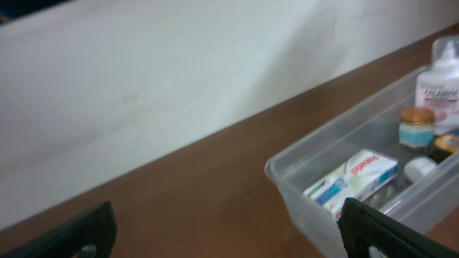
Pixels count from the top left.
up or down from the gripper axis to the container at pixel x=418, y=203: down
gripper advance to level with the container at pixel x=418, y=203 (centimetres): 9.3
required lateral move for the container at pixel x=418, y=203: right
